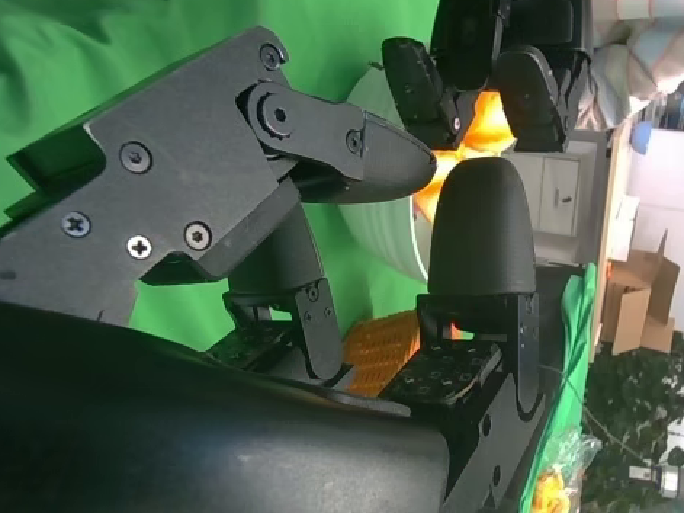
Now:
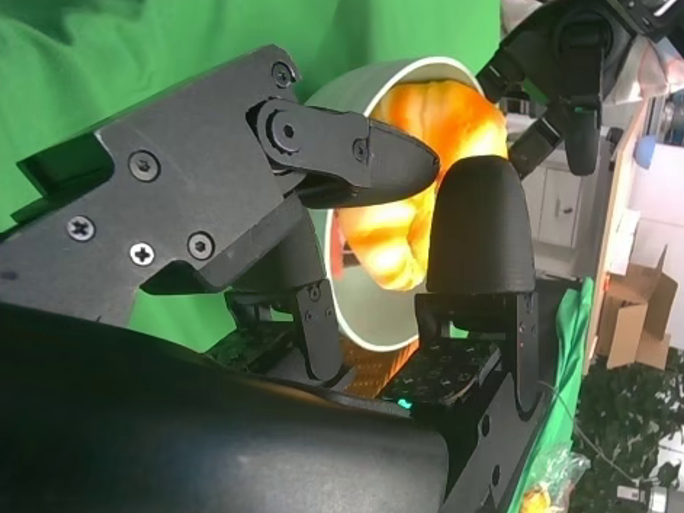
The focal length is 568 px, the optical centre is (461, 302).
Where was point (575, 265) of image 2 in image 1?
[577, 252]
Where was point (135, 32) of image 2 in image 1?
[163, 29]
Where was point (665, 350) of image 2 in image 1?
[670, 334]
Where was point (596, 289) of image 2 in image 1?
[598, 276]
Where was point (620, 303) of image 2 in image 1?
[623, 289]
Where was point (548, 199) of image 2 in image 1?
[546, 189]
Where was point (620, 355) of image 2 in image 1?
[625, 341]
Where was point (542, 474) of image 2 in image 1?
[554, 457]
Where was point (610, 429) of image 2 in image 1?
[618, 416]
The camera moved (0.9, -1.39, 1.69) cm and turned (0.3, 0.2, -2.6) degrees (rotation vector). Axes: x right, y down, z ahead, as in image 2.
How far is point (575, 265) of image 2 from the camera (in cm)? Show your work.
Match in image 1: (577, 252)
Lens distortion: small
With the camera's turn undone = (577, 252) rotated by (-0.3, -0.2, 2.6) degrees = (577, 260)
Shift in y = 260 - 265 = -5 px, too small to triangulate
Depth ≈ 234.1 cm
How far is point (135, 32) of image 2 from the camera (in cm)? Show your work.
Match in image 1: (163, 29)
Lens distortion: small
With the camera's turn undone = (163, 29) rotated by (-0.3, -0.2, 2.6) degrees = (174, 19)
Shift in x = 174 - 135 = 39 px
Pixels from centre = 174 - 461 = -287 px
Depth = (focal length · move right - pixels from centre · move ahead) / shift = (568 · 0.9 - (-287) · 1.69) / 39 = (511.2 - (-485.03)) / 39 = 996.23 / 39 = 25.5 cm
